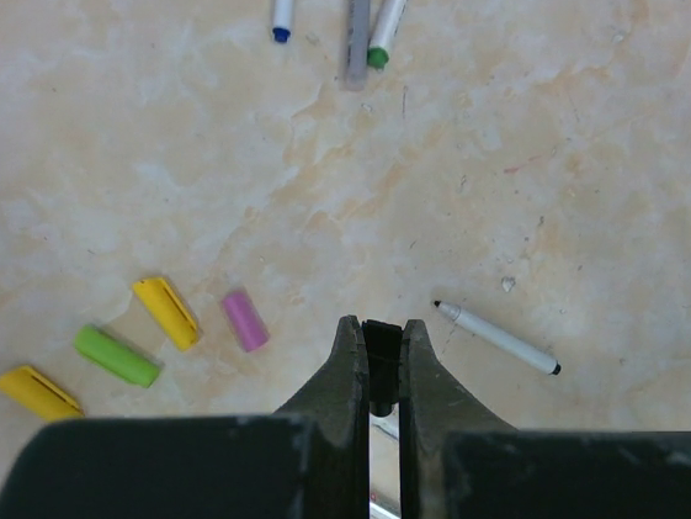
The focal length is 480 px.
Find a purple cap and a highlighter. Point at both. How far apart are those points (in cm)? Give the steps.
Purple cap: at (248, 324), depth: about 24.7 cm
Highlighter: at (94, 344), depth: about 23.2 cm
Offset across the image: about 7.2 cm
Depth offset = 24.7 - 23.2 = 1.5 cm
Straight-line distance = sqrt(offset across the image^2 + depth offset^2) = sqrt(7.2^2 + 1.5^2) = 7.4 cm
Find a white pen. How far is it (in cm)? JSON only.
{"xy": [467, 319], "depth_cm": 27.8}
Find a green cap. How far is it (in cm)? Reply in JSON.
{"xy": [376, 54], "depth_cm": 26.1}
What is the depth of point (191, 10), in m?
0.252
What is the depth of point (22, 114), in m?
0.236
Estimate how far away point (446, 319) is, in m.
0.276
